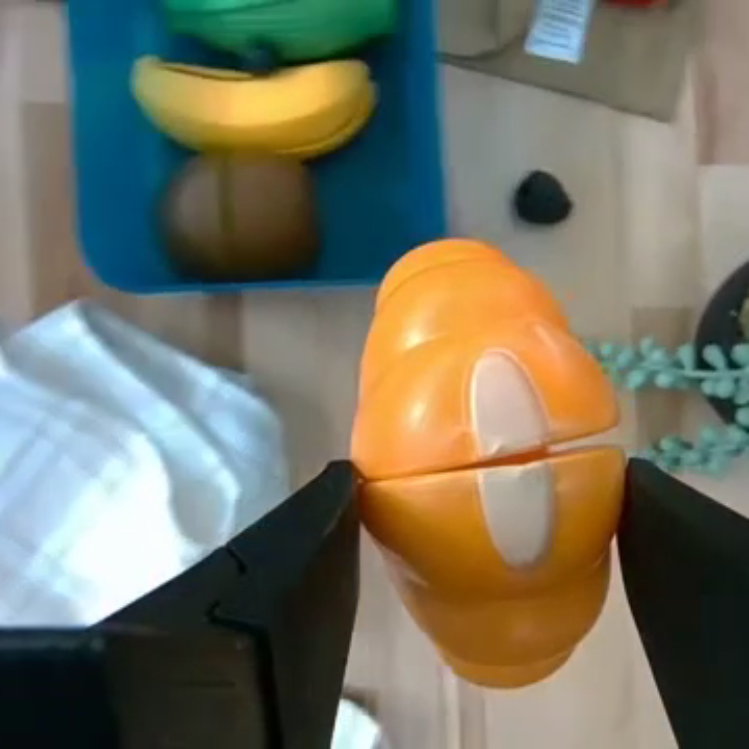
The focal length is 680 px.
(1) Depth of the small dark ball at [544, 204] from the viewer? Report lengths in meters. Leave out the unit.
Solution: 0.303
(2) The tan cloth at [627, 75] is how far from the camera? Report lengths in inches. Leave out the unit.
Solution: 12.7
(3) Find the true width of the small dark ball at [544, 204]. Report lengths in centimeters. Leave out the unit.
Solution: 2.3
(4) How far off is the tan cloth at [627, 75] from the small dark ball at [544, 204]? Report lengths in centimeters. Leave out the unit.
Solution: 8.1
